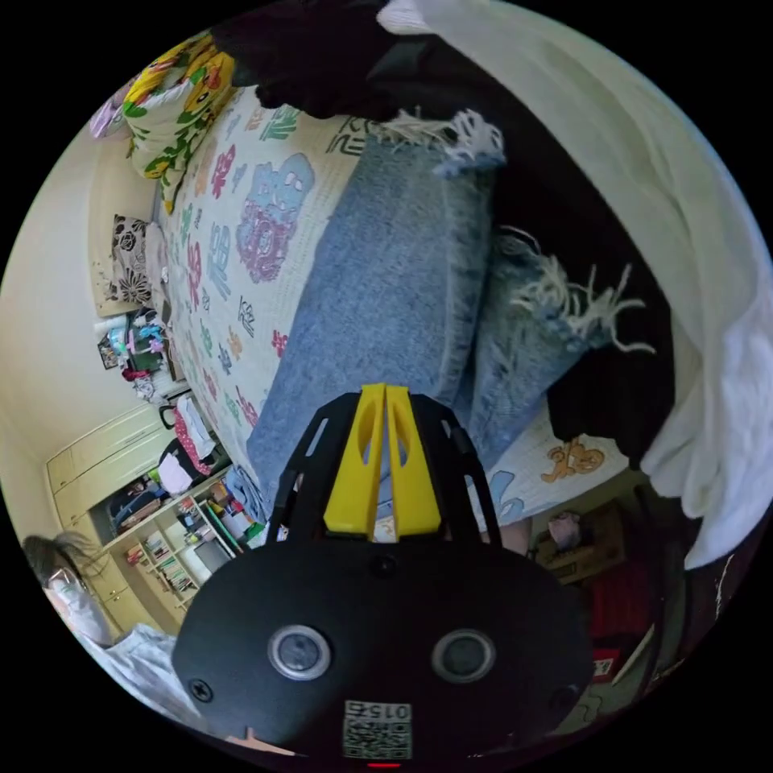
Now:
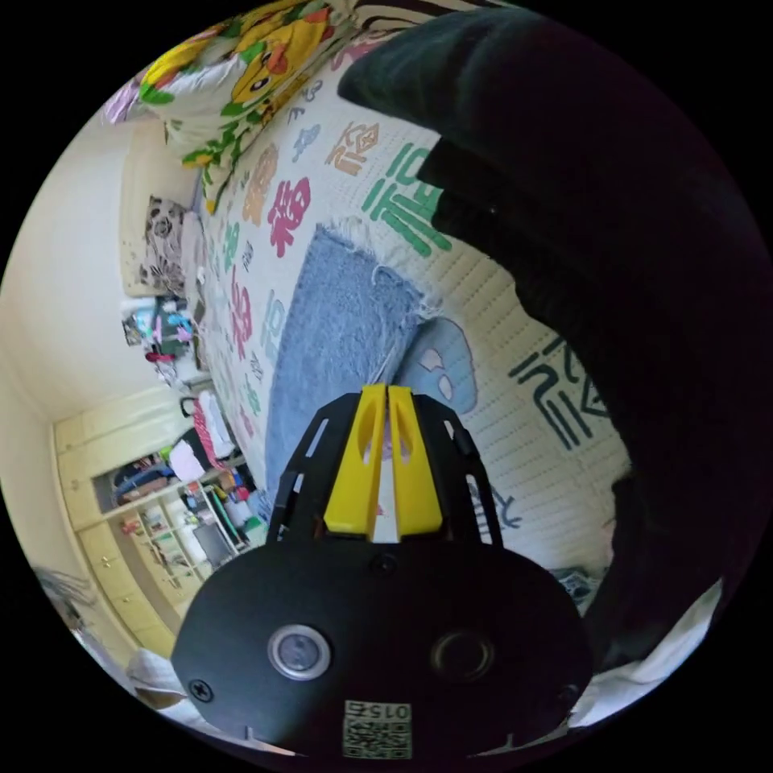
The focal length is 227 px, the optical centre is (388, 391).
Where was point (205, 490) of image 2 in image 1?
[200, 505]
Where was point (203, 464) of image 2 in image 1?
[190, 473]
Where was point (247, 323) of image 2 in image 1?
[199, 268]
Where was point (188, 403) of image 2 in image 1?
[167, 413]
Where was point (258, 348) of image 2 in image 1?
[206, 280]
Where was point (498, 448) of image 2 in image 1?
[335, 190]
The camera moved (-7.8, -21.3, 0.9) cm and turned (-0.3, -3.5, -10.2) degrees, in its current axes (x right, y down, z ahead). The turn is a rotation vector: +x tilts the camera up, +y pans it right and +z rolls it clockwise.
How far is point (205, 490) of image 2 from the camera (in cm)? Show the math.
Match in image 1: (200, 505)
Lens distortion: too large to triangulate
Estimated depth ≈ 164.4 cm
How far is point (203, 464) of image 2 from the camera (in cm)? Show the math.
Match in image 1: (190, 473)
Lens distortion: too large to triangulate
Estimated depth ≈ 131.7 cm
